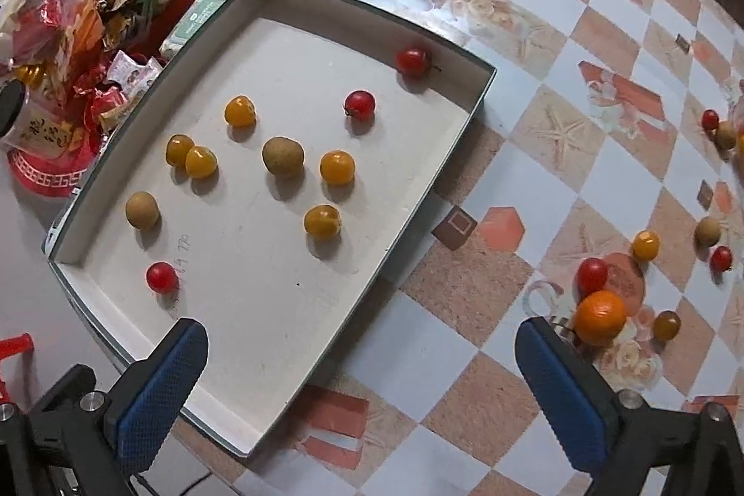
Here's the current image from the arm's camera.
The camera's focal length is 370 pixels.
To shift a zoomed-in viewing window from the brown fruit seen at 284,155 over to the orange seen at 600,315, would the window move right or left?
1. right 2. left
1
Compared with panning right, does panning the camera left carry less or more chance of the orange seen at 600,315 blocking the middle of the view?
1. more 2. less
2
